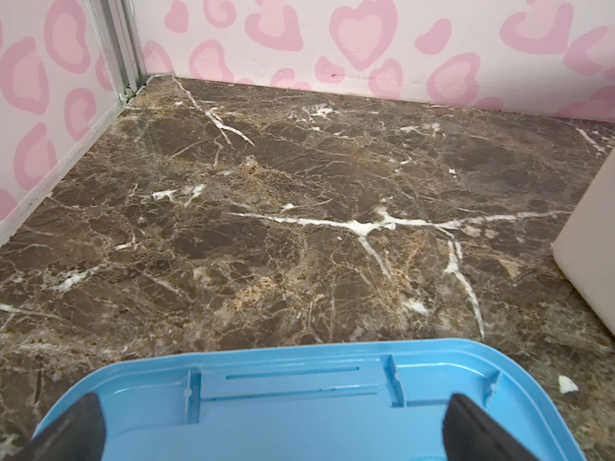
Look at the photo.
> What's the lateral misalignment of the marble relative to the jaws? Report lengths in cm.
Left 0.7 cm
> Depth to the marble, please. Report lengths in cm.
Around 27.7 cm
